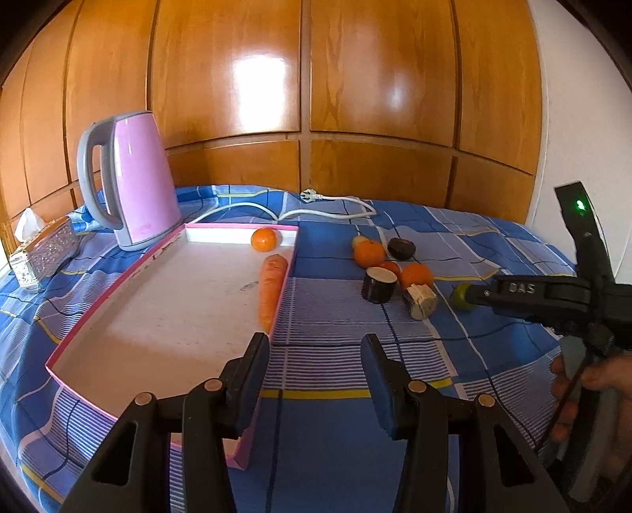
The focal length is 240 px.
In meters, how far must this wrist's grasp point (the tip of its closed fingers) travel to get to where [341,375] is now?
0.059

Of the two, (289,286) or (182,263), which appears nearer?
(289,286)

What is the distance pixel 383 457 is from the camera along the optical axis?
0.112m

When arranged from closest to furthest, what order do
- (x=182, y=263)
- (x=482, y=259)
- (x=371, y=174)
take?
(x=182, y=263) < (x=482, y=259) < (x=371, y=174)

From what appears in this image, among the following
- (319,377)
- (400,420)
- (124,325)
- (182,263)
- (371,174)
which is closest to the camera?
(400,420)

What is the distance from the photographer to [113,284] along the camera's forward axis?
197mm

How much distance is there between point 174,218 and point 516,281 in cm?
48.3

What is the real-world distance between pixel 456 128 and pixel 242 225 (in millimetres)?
570

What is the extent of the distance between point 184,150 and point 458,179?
0.701 metres

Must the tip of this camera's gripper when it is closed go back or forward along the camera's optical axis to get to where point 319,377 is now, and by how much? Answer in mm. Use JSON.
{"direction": "forward", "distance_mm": 37}

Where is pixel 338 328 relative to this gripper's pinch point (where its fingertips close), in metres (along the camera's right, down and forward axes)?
(0.022, 0.013, 0.081)

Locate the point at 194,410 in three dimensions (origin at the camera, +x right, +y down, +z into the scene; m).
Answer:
(-0.038, 0.044, 0.063)

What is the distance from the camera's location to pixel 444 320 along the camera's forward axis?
8.71 inches

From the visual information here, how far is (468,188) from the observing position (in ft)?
1.782

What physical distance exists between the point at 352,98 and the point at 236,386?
56.7 cm

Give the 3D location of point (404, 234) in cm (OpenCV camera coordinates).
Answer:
(15.6, -6.9, 39.4)

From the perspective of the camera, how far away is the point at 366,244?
303 millimetres

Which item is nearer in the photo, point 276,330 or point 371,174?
point 276,330

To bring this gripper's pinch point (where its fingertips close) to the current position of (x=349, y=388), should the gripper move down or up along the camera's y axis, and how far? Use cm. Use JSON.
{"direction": "down", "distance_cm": 4.6}

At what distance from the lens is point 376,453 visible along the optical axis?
115 millimetres

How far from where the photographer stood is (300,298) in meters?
0.248

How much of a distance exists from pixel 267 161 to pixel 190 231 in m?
0.262

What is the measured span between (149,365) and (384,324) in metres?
0.213

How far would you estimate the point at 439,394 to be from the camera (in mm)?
68

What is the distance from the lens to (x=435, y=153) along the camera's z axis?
497mm

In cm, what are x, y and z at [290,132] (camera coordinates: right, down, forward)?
(-5.1, -31.7, 47.4)

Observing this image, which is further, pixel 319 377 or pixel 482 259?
pixel 482 259
